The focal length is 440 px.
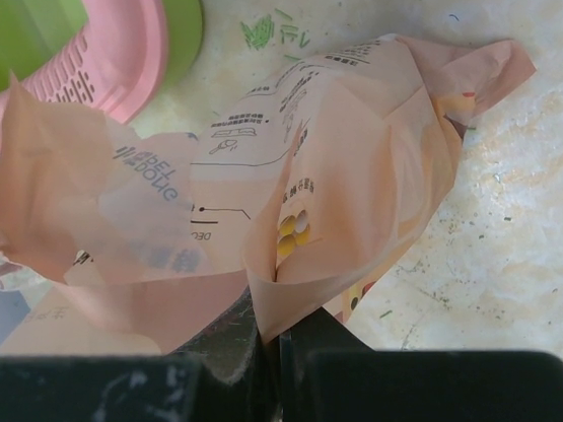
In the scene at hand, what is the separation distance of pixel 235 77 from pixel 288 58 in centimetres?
5.5

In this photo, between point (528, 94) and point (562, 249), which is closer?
point (528, 94)

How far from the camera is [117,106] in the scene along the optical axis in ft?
1.074

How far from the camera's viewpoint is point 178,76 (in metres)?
0.371

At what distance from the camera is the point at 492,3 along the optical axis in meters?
0.258

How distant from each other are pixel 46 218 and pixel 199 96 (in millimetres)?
229

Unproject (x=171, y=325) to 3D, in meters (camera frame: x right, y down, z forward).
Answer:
(-0.042, 0.044, 0.168)

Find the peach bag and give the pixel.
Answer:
[319, 167]

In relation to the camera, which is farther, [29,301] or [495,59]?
[29,301]

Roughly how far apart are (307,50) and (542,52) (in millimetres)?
156

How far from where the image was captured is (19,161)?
20.2cm

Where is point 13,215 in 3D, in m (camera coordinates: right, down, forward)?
(-0.119, 0.002, 0.197)

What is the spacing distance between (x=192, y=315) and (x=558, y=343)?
0.289 meters

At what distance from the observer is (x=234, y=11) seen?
34.7cm

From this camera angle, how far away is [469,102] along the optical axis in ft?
0.891

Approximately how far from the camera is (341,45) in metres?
0.314

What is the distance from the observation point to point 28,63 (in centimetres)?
46.5
